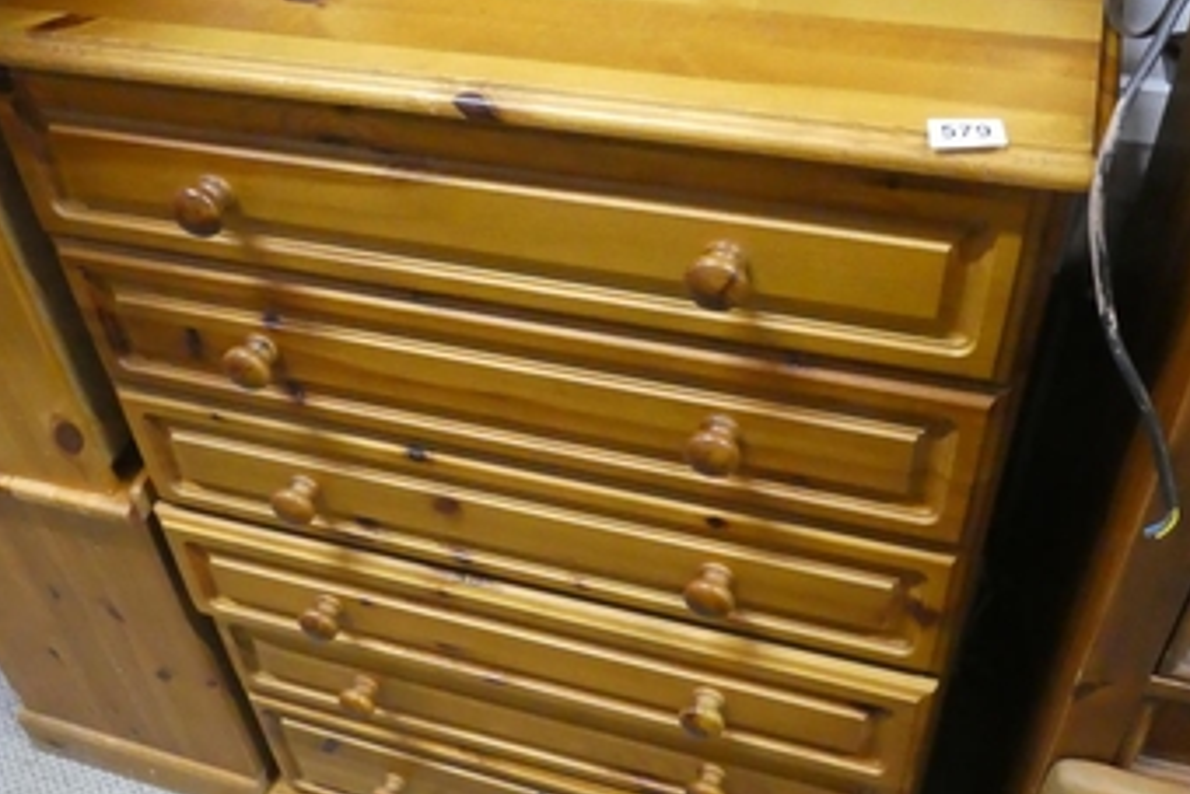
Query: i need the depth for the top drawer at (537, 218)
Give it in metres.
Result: 1.202 m or so.
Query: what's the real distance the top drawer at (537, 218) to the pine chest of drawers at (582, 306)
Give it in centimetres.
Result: About 8.3 cm apart.
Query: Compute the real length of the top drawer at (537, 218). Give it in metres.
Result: It's 0.768 m long.
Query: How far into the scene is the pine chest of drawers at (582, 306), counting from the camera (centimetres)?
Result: Approximately 124.2 cm.
